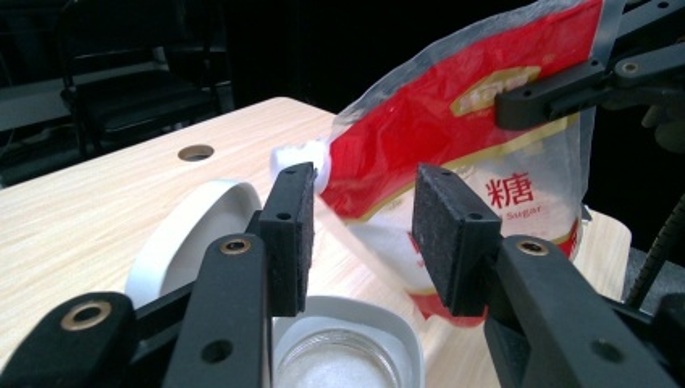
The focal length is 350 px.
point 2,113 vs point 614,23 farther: point 2,113
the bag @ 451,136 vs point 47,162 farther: point 47,162
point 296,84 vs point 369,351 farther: point 296,84
